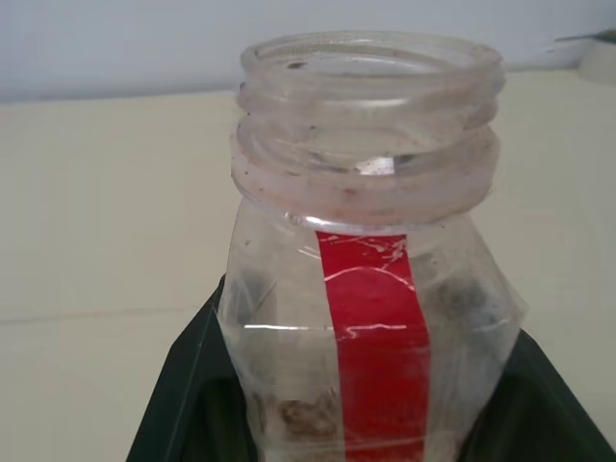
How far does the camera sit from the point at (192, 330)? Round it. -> The point at (192, 330) sits about 7 centimetres away.
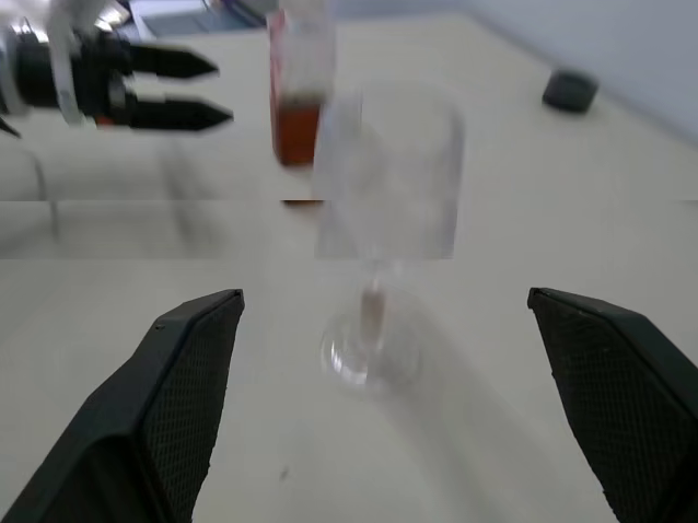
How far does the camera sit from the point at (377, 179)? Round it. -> The point at (377, 179) sits about 21 centimetres away.
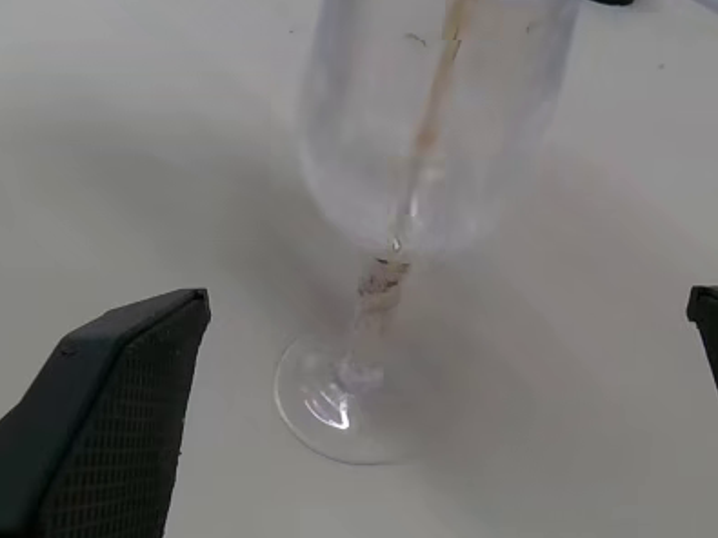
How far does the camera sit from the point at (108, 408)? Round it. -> The point at (108, 408) sits about 7 centimetres away.
